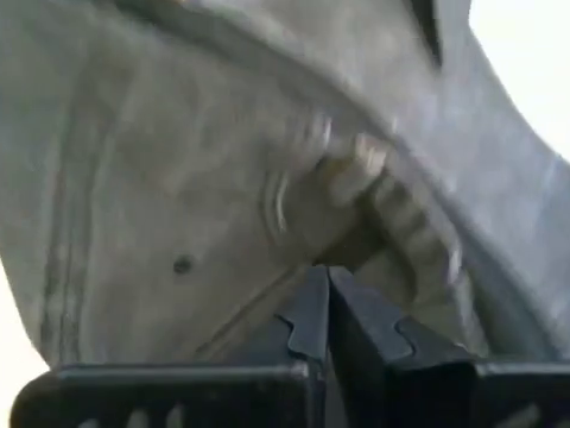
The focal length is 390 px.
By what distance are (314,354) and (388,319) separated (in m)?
0.02

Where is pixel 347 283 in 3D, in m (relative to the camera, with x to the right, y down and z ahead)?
(0.015, 0.016, 0.091)

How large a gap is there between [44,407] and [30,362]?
32.7 centimetres

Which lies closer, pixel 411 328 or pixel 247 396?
pixel 247 396

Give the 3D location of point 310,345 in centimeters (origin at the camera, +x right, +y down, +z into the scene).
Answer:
(0.4, 2.1, 6.3)

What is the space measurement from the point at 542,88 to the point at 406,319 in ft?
1.19

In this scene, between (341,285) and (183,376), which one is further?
(341,285)

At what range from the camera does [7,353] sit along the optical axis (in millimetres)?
297

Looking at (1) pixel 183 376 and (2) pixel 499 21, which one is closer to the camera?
(1) pixel 183 376

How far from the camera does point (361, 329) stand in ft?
0.23

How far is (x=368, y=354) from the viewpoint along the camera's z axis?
0.07m

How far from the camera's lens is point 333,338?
0.09 m

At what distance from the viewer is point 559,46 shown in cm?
34.5

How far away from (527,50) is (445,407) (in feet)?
1.32

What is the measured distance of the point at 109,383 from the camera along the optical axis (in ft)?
0.11

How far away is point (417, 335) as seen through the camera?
65mm

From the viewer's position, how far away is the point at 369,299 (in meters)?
0.08
